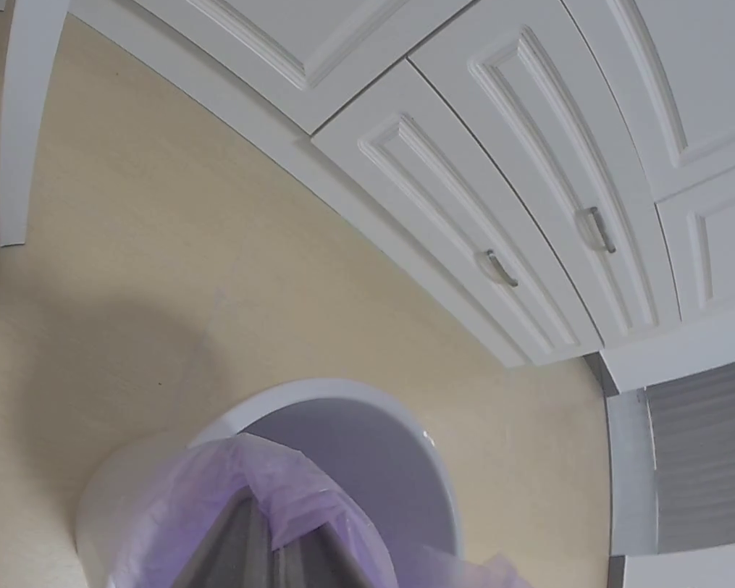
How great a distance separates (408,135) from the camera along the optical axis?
0.505 meters

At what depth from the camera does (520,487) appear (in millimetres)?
904

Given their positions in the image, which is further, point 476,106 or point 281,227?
point 281,227

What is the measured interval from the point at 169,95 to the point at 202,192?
0.563 feet

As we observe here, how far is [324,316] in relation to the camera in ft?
1.792

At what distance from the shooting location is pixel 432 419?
2.228 feet

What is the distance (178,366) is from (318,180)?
0.379 m

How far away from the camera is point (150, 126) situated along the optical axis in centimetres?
41.6

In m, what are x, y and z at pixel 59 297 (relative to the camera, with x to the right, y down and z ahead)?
(-0.287, 0.003, 0.277)

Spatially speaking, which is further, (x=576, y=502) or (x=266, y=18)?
(x=576, y=502)

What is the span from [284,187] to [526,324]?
0.587m

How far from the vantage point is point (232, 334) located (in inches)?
16.49

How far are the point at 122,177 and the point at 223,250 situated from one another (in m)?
0.155

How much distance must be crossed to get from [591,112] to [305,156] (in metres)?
0.406

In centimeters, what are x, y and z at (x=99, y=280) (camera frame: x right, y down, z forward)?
(-26.6, -1.5, 31.3)

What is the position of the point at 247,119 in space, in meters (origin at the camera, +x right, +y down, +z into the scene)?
(-0.171, -0.267, 0.514)

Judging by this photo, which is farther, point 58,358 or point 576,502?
point 576,502

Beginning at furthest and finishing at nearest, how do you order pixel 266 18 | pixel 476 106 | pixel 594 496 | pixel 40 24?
pixel 594 496, pixel 476 106, pixel 266 18, pixel 40 24

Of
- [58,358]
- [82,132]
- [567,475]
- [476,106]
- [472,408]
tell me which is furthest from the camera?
[567,475]

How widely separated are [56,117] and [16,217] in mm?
188

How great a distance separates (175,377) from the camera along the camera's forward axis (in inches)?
13.70

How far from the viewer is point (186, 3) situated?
1.177ft

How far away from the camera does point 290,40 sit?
1.330 feet
